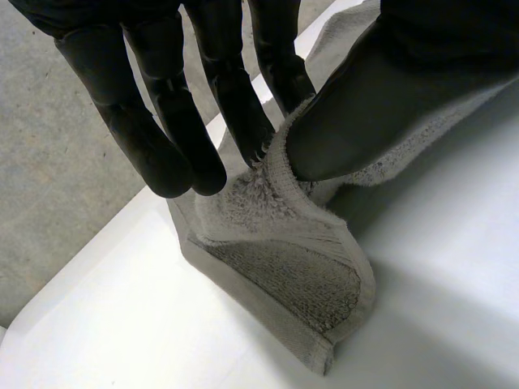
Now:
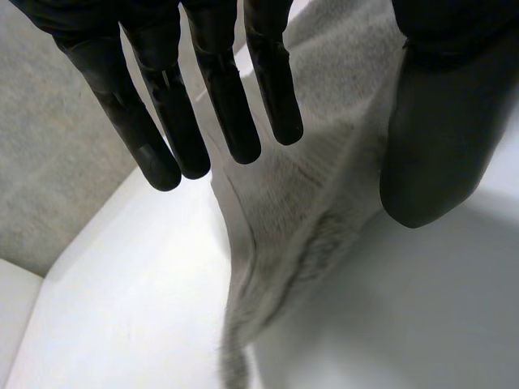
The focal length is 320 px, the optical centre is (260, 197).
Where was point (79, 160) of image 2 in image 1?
[57, 209]
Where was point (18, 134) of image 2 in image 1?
[0, 184]
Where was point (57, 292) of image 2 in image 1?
[26, 343]
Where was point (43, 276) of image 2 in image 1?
[6, 327]
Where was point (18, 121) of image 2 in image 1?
[2, 171]
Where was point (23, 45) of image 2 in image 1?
[18, 104]
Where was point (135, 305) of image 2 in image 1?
[118, 353]
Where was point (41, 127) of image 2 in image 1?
[24, 178]
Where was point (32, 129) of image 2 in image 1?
[14, 179]
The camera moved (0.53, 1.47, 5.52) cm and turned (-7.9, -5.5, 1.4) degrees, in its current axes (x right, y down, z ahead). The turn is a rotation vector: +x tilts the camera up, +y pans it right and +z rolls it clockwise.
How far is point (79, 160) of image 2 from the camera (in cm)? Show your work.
Match in image 1: (57, 209)
Lens distortion: small
Corrected for the turn = (57, 209) rotated by (7.9, 5.5, -1.4) degrees = (97, 170)
Shift in x = 97 - 79 = 18 px
Pixels from centre = 97 - 260 = -163 px
Depth = (focal length · move right - pixels from centre · move ahead) / shift = (320 · 0.53 - (-163) · 5.52) / 18 = (169.6 - (-899.76)) / 18 = 1069.36 / 18 = 59.4 cm
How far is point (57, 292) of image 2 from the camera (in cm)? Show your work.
Match in image 1: (26, 343)
Lens distortion: small
Corrected for the turn = (26, 343) rotated by (7.9, 5.5, -1.4) degrees = (83, 290)
Shift in x = 83 - 57 = 26 px
Pixels from centre = 83 - 260 = -177 px
Depth = (focal length · move right - pixels from centre · move ahead) / shift = (320 · 0.53 - (-177) · 5.52) / 26 = (169.6 - (-977.04)) / 26 = 1146.64 / 26 = 44.1 cm
